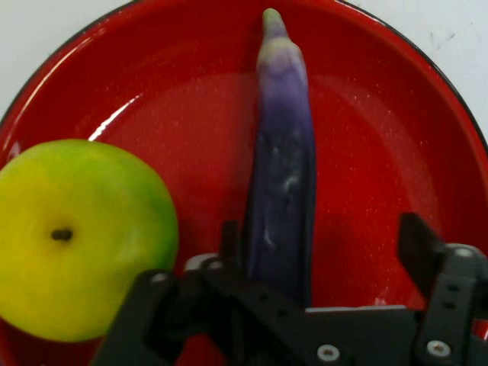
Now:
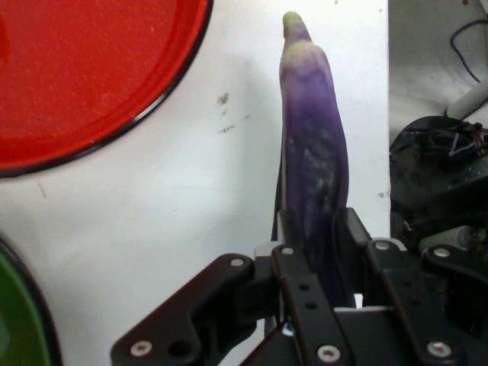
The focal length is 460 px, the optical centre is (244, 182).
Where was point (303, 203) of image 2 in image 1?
moved
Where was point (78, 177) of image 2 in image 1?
out of view
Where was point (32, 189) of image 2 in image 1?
out of view
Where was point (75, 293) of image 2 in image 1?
out of view
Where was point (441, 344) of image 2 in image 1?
on the gripper
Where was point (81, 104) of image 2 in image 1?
out of view
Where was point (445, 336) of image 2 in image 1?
on the gripper
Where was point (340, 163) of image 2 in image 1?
moved
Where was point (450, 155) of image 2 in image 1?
out of view
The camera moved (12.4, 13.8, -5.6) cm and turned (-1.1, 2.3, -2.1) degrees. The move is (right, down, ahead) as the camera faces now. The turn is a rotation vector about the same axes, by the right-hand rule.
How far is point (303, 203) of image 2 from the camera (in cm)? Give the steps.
Same point in image 1: it moved, so can't triangulate
Depth by eye ≈ 19.1 cm
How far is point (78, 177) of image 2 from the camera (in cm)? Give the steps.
Same point in image 1: out of view, so can't triangulate
Depth by eye ≈ 27.1 cm
